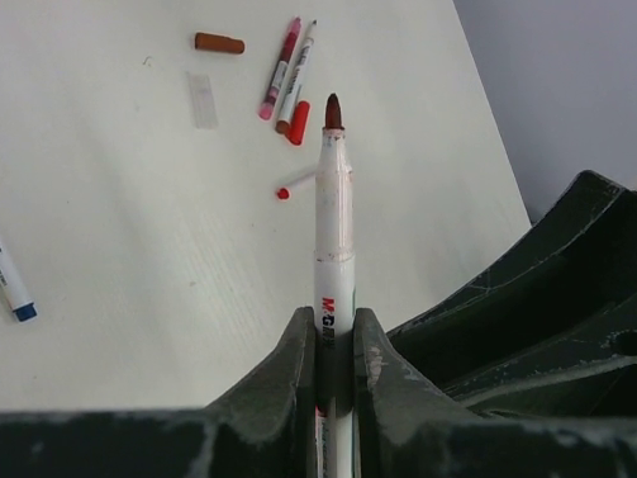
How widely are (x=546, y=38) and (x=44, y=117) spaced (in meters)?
0.661

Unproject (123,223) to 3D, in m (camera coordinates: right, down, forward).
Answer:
(-0.122, -0.009, 0.316)

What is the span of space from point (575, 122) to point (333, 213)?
0.724m

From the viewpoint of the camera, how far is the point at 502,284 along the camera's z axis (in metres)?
0.169

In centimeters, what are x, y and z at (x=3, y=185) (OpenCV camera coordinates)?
(-17.2, -2.9, 27.7)

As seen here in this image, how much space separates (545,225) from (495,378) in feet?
0.219

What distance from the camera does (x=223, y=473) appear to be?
0.137ft

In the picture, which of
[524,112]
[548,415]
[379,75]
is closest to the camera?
[548,415]

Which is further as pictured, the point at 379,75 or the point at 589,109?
the point at 589,109

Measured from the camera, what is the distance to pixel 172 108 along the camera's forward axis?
35.7 cm

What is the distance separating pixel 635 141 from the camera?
663 mm

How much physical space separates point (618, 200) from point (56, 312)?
0.281 metres

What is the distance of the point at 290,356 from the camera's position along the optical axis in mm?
102

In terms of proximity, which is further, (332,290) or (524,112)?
(524,112)

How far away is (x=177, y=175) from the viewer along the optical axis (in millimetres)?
349

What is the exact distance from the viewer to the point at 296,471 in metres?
0.069

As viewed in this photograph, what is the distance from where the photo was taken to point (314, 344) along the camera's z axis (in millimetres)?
114

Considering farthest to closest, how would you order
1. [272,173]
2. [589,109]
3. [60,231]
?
[589,109] > [272,173] > [60,231]

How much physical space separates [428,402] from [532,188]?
77.8 centimetres

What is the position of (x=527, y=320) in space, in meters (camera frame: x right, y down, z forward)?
(0.076, 0.030, 0.175)

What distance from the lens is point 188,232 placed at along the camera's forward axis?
1.132 feet

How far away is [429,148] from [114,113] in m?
0.361

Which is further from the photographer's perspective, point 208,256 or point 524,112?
point 524,112
